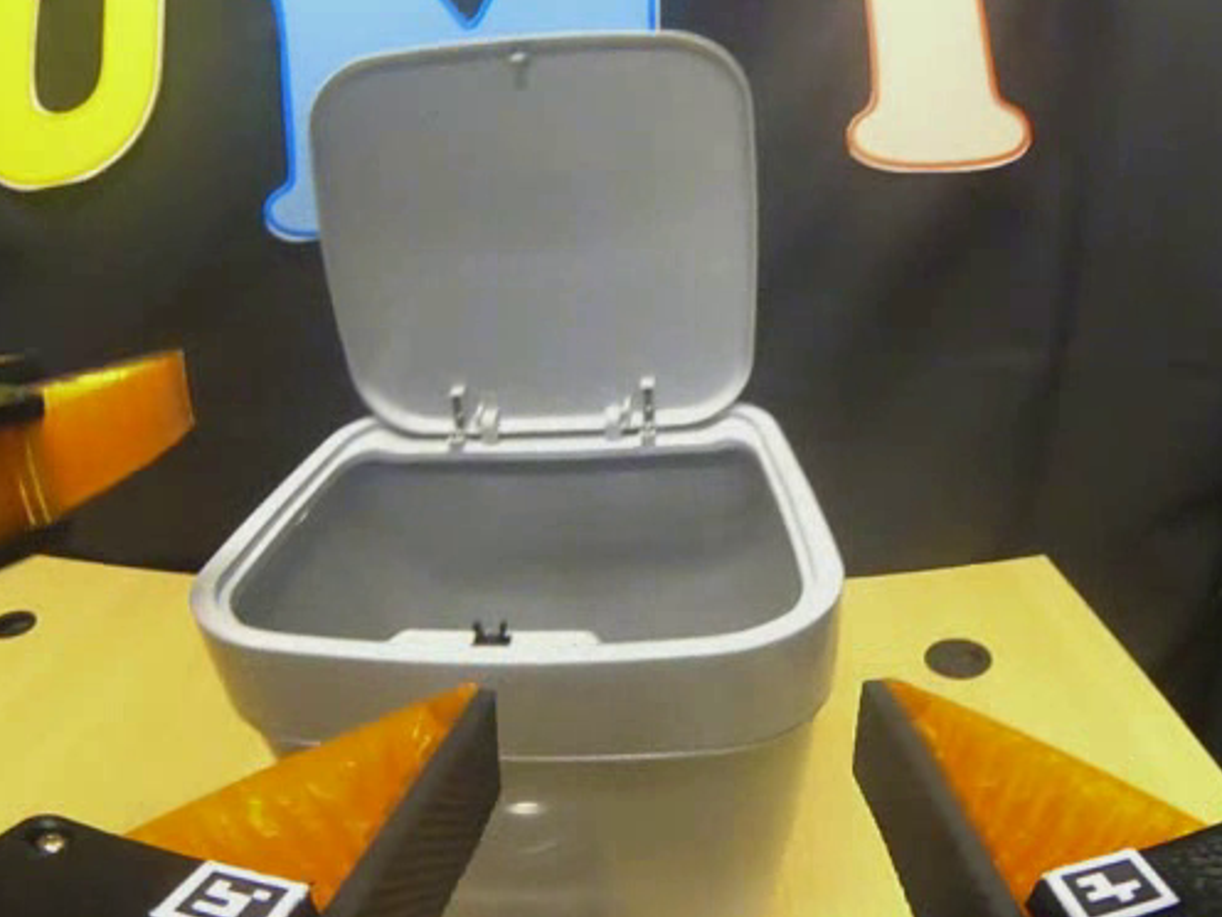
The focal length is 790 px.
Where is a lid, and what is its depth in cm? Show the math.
Position in the image: (535, 166)
Edges: (323, 247), (754, 225)
Size in the image = sqrt((754 - 323)**2 + (247 - 225)**2) = 432 px
True size ~ 19.0 cm
Depth = focal length * true size / size in the image = 790 * 19.0 / 432 = 34.7 cm
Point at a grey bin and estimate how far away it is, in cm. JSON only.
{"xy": [558, 504], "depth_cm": 36.6}
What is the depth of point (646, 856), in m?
0.213
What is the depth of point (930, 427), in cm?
64.9
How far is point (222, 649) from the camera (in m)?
0.174
